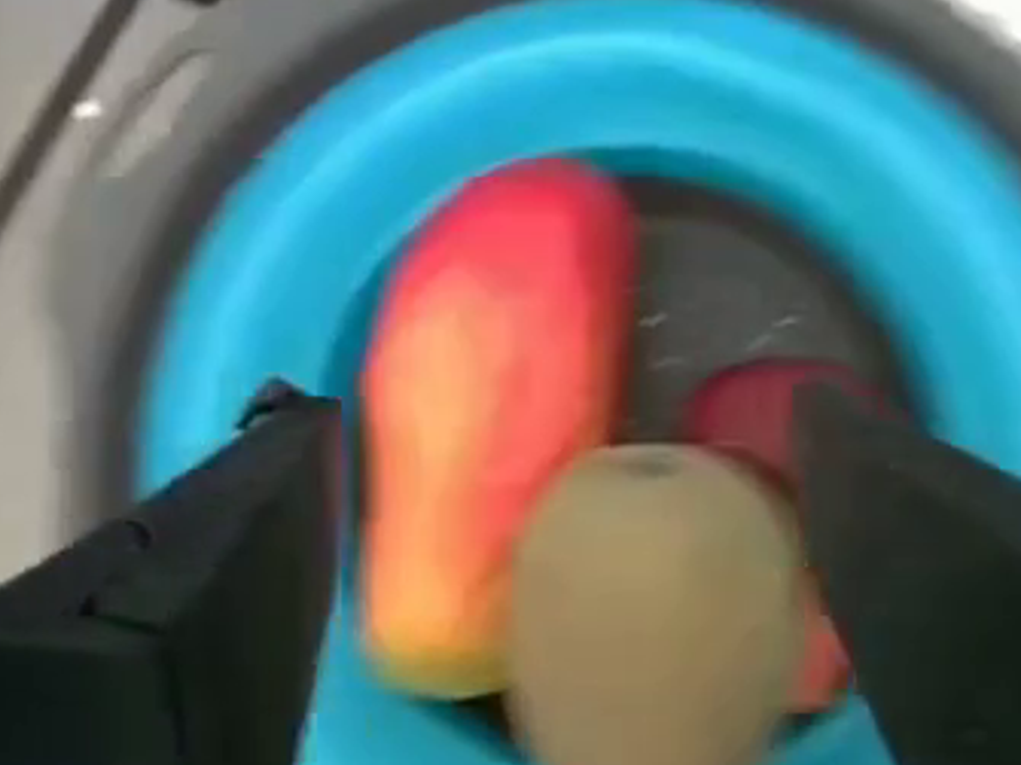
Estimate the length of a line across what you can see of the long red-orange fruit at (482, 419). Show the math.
Real span ≈ 11.5 cm
Opposite edges: (415, 689), (547, 160)
Apparent span = √((547 − 415)² + (689 − 160)²) = 545 px
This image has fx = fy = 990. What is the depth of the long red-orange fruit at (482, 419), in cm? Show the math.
Depth = focal length × real span / apparent span = 990 × 11.5 / 545 = 20.9 cm
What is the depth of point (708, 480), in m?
0.167
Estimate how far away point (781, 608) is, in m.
0.162
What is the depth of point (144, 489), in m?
0.202
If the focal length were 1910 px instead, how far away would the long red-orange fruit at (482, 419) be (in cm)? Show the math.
Depth = focal length × real span / apparent span = 1910 × 11.5 / 545 = 40.3 cm
